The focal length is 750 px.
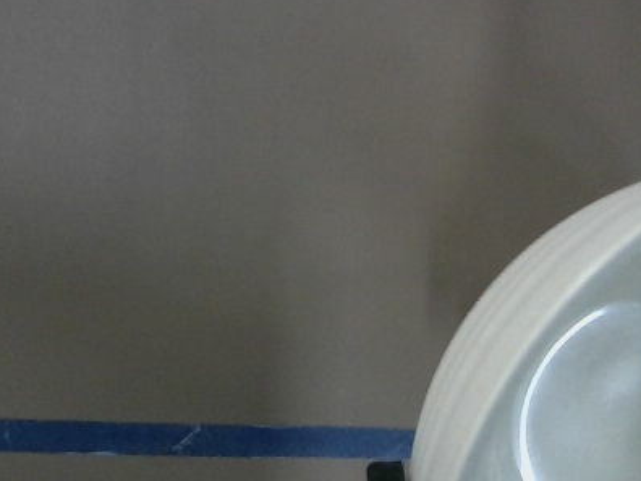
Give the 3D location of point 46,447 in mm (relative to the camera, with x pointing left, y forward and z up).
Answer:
(75, 210, -57)

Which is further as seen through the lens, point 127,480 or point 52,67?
point 127,480

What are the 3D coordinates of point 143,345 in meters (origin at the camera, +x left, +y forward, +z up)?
(0.048, 0.206, -0.029)

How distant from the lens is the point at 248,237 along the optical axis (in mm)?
202

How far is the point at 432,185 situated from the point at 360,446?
0.079 meters

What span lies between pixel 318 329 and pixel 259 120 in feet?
0.195

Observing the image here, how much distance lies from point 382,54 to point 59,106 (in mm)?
83

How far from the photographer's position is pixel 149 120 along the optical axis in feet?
0.633

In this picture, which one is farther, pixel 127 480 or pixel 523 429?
pixel 127 480

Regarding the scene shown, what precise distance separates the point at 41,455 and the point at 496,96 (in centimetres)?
15.8

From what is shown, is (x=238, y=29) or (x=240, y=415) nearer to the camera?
(x=238, y=29)

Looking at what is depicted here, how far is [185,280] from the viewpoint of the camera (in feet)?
0.666

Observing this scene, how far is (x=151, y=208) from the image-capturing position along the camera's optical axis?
0.649 ft

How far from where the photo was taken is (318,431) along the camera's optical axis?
0.216 meters

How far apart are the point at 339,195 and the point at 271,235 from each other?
21mm

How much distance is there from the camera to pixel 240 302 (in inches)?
8.09

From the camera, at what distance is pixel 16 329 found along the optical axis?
20.2 centimetres

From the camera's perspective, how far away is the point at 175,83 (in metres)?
0.191

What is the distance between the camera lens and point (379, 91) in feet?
0.642

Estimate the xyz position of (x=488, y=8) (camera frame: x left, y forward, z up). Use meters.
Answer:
(-0.044, 0.193, 0.060)

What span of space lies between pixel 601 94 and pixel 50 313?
159 mm
